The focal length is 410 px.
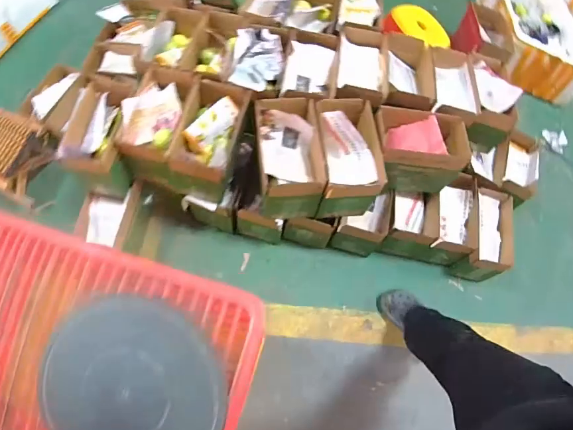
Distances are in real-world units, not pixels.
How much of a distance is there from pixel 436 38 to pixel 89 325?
1.614 m

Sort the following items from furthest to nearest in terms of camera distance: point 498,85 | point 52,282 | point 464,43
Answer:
point 464,43, point 498,85, point 52,282

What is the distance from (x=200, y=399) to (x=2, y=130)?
1.208 m

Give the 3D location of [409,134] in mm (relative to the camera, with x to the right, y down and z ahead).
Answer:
(314, -209, 1001)

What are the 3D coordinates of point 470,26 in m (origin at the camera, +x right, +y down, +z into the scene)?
(0.796, -0.835, 1.506)

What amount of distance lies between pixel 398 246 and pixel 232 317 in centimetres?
76.8

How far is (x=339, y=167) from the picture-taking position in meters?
0.973

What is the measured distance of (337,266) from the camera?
4.110 ft

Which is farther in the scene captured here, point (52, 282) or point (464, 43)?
point (464, 43)

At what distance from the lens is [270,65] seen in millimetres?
1089

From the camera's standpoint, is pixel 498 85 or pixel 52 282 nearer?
pixel 52 282

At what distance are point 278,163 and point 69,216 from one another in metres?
0.811

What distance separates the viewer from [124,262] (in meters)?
0.599

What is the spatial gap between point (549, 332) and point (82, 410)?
1.496 metres

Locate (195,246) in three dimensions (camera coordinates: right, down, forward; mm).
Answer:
(-281, 95, 1244)

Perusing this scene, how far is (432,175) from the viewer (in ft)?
3.536

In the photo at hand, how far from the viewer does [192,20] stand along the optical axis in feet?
3.471

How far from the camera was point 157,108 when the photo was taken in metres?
1.004

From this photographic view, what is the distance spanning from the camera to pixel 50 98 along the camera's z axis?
1.201 metres

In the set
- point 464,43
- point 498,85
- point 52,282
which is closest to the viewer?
point 52,282

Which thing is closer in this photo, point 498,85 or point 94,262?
point 94,262

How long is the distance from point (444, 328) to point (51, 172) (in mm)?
1344

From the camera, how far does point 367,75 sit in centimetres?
107.8
